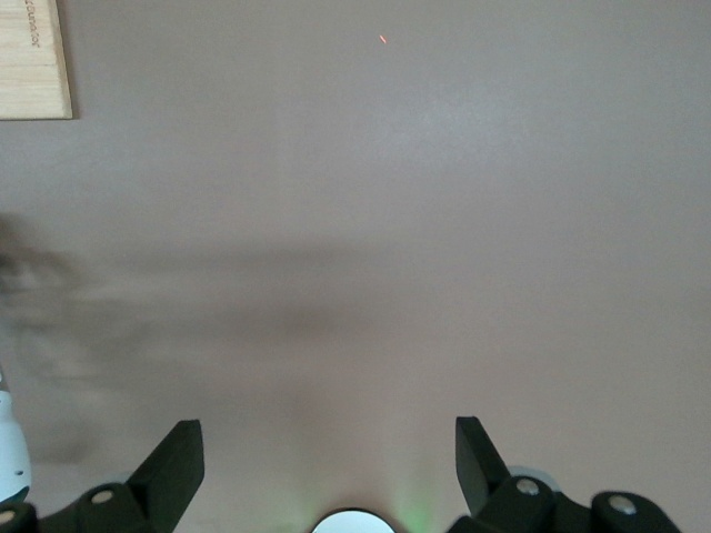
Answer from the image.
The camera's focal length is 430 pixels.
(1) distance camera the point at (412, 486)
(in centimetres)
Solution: 67.2 centimetres
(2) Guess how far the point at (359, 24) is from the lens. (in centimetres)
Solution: 53.6 centimetres
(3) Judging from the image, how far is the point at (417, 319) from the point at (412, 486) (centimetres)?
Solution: 27.7 centimetres
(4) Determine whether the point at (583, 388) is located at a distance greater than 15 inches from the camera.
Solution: yes
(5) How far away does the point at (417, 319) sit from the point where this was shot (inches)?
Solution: 24.2 inches
